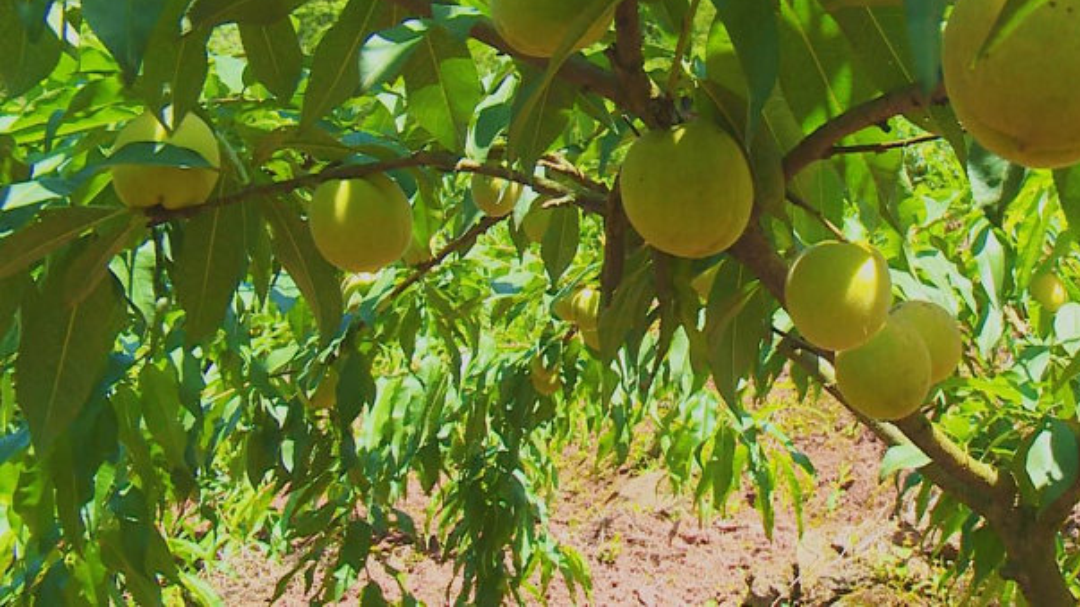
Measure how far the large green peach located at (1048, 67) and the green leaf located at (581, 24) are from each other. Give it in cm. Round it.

about 20 centimetres

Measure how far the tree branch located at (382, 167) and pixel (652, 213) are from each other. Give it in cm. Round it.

about 22 centimetres

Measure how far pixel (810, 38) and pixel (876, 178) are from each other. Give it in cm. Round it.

about 12 centimetres

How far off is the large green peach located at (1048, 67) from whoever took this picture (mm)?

about 607 millimetres

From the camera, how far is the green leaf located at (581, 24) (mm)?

about 687 millimetres

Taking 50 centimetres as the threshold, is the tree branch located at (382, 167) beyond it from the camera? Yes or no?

yes

